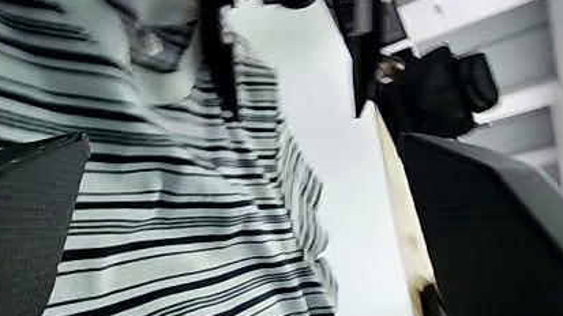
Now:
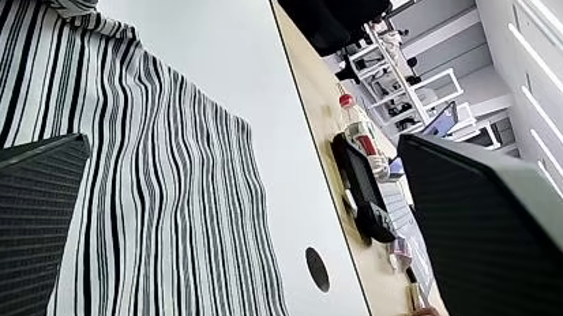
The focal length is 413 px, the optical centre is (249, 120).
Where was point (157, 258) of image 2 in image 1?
out of view
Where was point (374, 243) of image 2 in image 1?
out of view
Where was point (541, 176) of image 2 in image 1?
on the gripper
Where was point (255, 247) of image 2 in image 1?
out of view
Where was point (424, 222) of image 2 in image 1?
on the gripper
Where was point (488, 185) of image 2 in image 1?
on the gripper
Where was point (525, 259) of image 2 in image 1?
on the gripper
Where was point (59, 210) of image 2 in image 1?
on the gripper
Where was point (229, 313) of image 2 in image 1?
out of view
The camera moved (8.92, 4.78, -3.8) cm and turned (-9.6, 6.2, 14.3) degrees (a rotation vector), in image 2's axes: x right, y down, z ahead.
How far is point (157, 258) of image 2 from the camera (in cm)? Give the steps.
Same point in image 1: out of view, so can't triangulate
Estimated depth: about 25.4 cm
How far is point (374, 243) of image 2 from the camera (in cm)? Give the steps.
Same point in image 1: out of view, so can't triangulate
Estimated depth: about 68.9 cm
